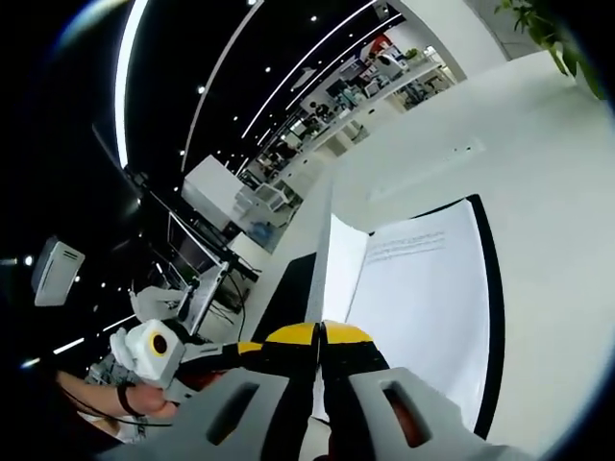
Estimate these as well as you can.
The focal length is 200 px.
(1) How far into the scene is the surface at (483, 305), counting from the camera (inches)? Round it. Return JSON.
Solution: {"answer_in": 5}
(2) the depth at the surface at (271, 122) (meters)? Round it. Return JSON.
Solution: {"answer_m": 5.07}
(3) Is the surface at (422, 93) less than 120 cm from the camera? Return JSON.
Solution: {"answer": false}
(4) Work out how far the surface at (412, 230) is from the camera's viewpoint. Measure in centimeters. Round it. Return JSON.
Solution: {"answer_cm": 27}
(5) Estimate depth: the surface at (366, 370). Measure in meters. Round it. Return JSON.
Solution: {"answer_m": 0.06}
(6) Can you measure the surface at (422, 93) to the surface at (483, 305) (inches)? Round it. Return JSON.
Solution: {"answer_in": 174}
